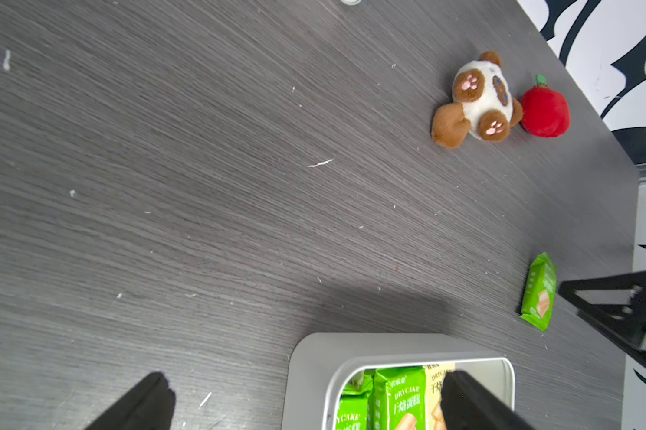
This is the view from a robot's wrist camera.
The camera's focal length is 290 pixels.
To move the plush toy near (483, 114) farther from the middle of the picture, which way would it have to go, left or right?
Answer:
Right.
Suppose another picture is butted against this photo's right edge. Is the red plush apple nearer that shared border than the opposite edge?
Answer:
Yes.
